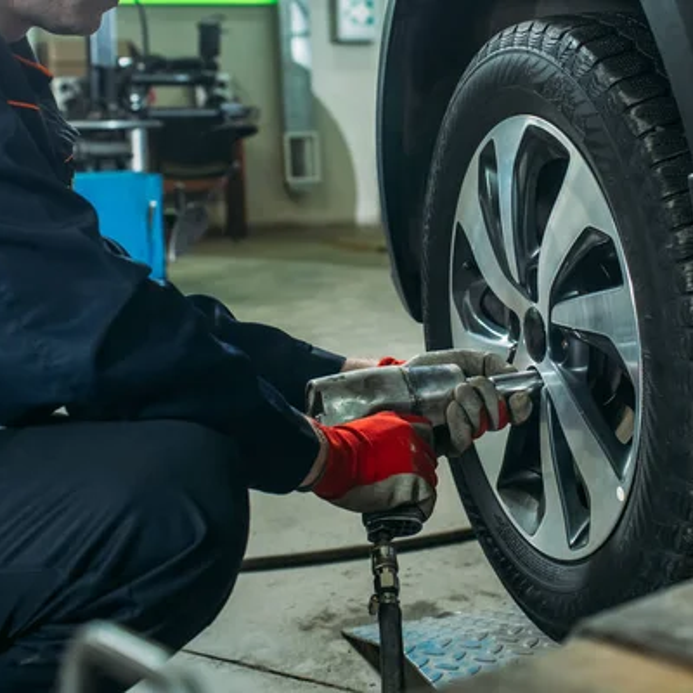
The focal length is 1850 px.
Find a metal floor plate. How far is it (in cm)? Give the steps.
Pixel: (456, 645)
Edges: (357, 650), (555, 643)
Span in the image = √((555 − 357)² + (650 − 643)²) = 198 px
Physical span ≈ 23.9 cm
Distance from the camera = focal length × physical span ÷ span in the image = 1850 × 23.9 ÷ 198 = 223.3 cm
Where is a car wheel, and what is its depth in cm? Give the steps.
Pixel: (605, 336)
Edges: (511, 30), (673, 581)
Span in the image = √((673 − 511)² + (581 − 30)²) = 574 px
Physical span ≈ 63.2 cm
Distance from the camera = focal length × physical span ÷ span in the image = 1850 × 63.2 ÷ 574 = 203.7 cm
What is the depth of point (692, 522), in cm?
190.9
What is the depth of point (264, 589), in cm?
251.6
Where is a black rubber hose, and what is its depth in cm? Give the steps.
Pixel: (350, 553)
Edges: (239, 569), (473, 536)
Span in the image = √((473 − 239)² + (569 − 536)²) = 236 px
Physical span ≈ 33.5 cm
Distance from the camera = focal length × physical span ÷ span in the image = 1850 × 33.5 ÷ 236 = 262.6 cm
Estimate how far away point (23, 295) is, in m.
1.736
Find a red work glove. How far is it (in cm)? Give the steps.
Pixel: (380, 465)
Edges: (324, 468), (435, 461)
Span in the image = √((435 − 324)² + (468 − 461)²) = 111 px
Physical span ≈ 11.9 cm
Distance from the camera = focal length × physical span ÷ span in the image = 1850 × 11.9 ÷ 111 = 198.3 cm
